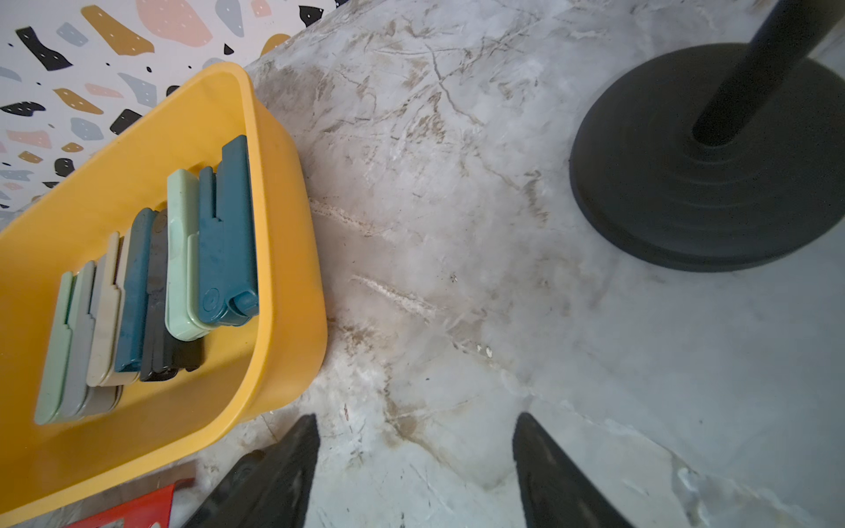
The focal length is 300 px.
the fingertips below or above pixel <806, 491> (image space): Above.
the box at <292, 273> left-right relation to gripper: Left.
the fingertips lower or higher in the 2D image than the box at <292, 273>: Lower.
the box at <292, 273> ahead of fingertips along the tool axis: 8.7 centimeters.
